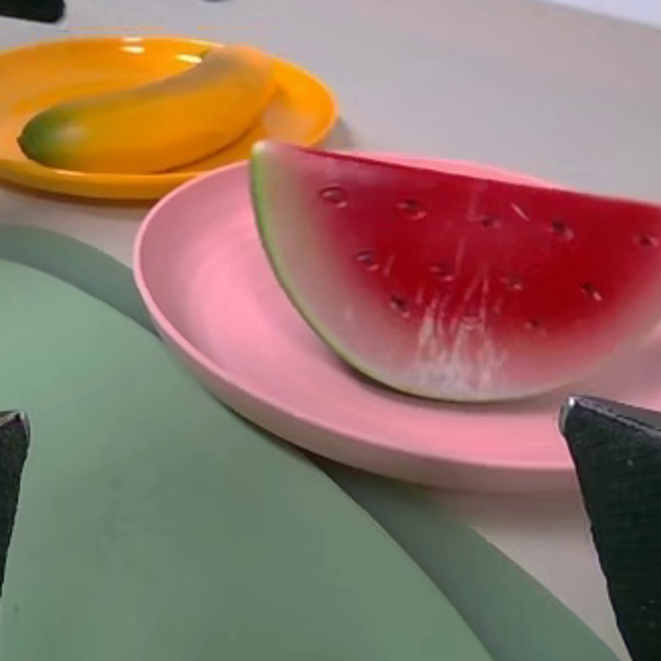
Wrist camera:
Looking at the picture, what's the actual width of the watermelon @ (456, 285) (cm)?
6.6 cm or so.
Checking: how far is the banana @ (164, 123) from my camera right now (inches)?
Maybe 13.7 in.
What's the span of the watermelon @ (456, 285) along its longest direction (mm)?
Roughly 114 mm at its longest.
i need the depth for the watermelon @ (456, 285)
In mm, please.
Close to 234 mm.
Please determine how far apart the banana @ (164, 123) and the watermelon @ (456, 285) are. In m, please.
The distance is about 0.171 m.
